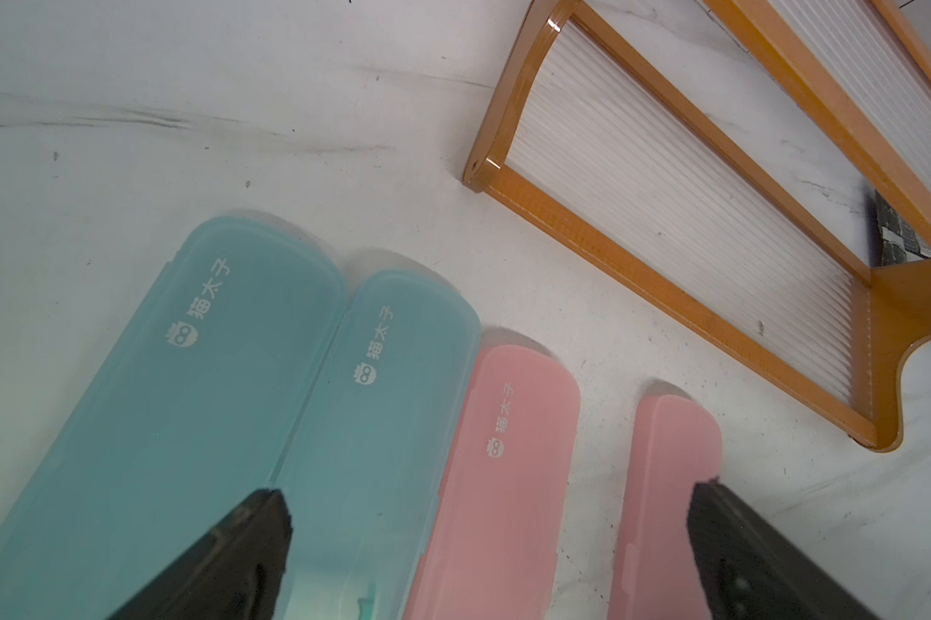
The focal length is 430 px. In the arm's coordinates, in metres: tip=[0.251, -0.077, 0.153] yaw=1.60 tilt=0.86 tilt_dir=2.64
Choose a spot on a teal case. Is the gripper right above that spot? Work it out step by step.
Teal case: at (360, 477)
Where the gripper would land: (339, 436)
Error right in the image ≈ 0.010 m
Error up in the image ≈ -0.017 m
Image right, in the arm's axes = (cos(yaw), sin(yaw)) = (cos(1.60), sin(1.60)) = (-0.029, 1.000)
Image up, in the arm's axes = (-sin(yaw), cos(yaw)) = (-1.000, -0.029)
Move = error right × image right + error up × image up = 0.010 × (-0.029, 1.000) + (-0.017) × (-1.000, -0.029) = (0.017, 0.010) m
Goal = tip + move = (0.251, -0.077) + (0.017, 0.010) = (0.268, -0.067) m
Length of the move = √(0.017² + 0.010²) = 0.01972 m
Lined up (within 0.02 m)? 0.01972 < 0.02, so yes
